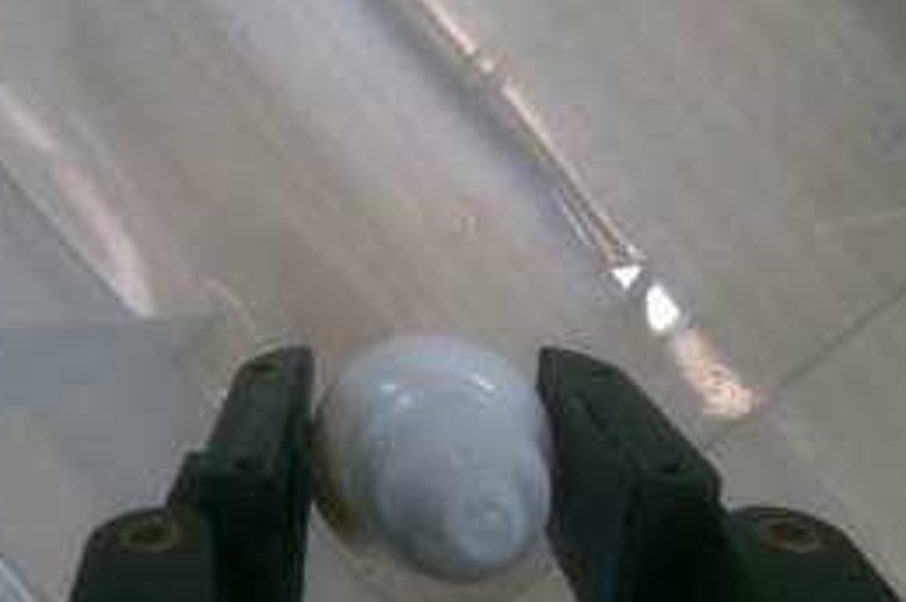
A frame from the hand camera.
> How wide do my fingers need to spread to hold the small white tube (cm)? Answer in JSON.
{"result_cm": 2.7}
